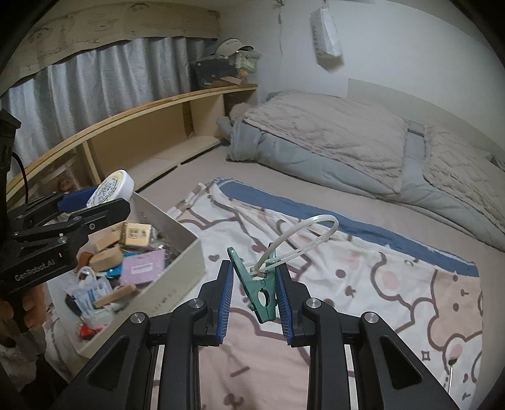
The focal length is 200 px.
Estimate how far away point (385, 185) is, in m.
0.578
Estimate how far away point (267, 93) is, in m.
1.040
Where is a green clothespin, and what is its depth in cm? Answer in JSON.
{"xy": [265, 313], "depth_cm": 10.3}
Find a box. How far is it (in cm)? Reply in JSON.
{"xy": [162, 296], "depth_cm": 28.7}
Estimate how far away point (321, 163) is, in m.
0.677
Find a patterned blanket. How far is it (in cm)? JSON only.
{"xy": [251, 348], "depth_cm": 27.2}
